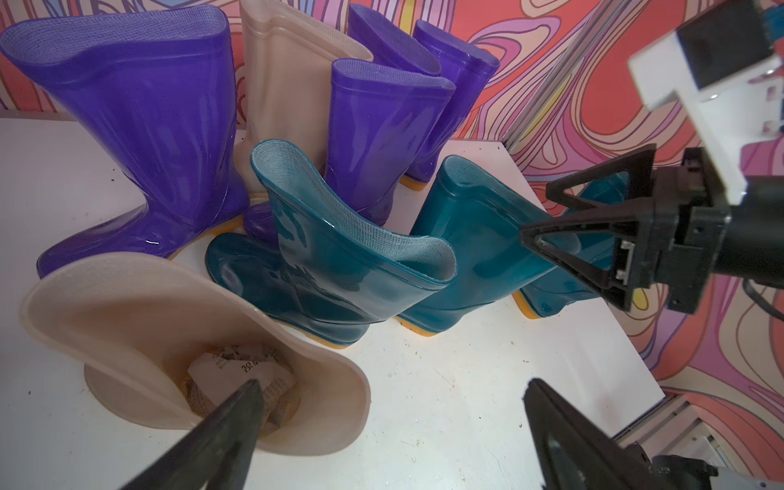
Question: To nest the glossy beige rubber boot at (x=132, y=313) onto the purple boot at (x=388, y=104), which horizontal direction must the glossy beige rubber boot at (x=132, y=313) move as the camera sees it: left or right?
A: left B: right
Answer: B

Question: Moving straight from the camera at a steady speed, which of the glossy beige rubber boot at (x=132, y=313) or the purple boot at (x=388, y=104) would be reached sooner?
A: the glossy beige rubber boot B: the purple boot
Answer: A

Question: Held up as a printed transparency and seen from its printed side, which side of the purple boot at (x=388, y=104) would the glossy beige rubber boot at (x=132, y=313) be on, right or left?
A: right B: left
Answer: B

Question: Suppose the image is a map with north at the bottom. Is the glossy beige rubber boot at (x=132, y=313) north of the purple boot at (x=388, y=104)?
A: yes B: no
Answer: A

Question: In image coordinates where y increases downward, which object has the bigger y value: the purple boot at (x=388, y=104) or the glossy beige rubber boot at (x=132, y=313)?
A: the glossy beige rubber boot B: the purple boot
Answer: A

